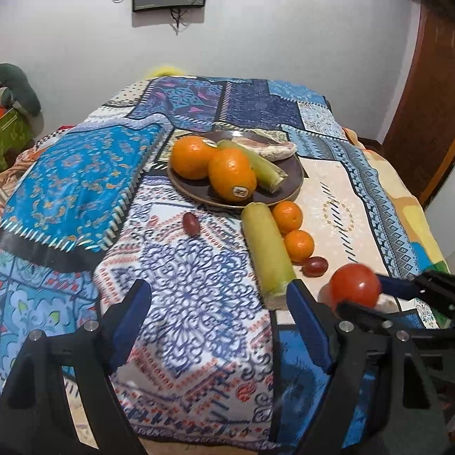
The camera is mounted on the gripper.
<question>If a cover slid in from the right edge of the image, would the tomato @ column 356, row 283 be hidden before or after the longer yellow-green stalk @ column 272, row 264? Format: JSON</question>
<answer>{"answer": "before"}</answer>
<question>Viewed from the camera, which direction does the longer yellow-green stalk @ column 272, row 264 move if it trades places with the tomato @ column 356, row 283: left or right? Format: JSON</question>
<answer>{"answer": "right"}</answer>
